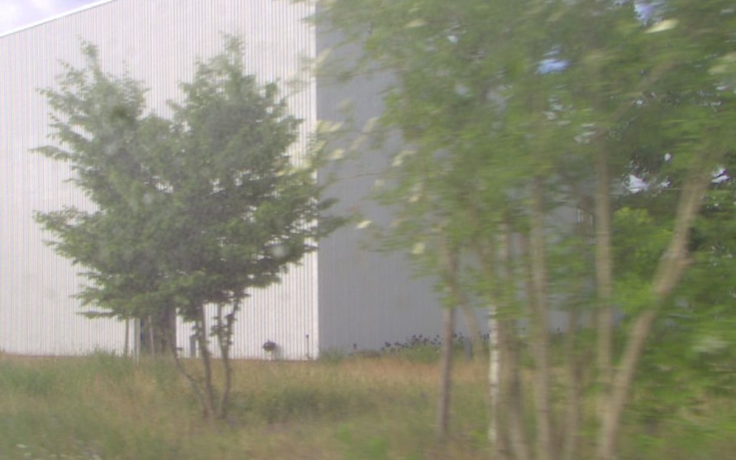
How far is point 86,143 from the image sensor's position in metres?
9.47

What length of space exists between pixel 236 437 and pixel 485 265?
331cm

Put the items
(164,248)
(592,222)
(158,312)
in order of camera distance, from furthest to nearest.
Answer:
(164,248) > (158,312) > (592,222)

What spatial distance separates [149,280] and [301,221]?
190cm

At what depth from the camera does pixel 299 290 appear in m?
28.5

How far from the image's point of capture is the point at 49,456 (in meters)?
5.71

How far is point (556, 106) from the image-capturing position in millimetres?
4663

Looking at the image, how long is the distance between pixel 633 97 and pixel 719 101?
847mm

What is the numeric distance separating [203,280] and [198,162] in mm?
1318

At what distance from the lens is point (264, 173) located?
8.87 m

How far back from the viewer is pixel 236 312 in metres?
9.09

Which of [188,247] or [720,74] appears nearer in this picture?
[720,74]

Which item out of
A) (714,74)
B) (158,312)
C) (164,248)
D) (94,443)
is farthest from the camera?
(164,248)

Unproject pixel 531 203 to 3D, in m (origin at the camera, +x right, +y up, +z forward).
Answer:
(0.83, 0.12, 4.57)

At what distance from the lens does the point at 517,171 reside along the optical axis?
436 cm

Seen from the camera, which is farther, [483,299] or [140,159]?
[140,159]

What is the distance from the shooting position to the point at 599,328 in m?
4.63

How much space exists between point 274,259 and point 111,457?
3375 mm

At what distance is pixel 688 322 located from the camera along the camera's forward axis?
4143 millimetres

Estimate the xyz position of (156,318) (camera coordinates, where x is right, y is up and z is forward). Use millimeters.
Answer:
(-2536, -1005, 9472)

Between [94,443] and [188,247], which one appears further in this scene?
[188,247]

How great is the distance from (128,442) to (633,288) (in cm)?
417

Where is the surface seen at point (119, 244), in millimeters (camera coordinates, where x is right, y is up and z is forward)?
(-2741, -127, 8706)
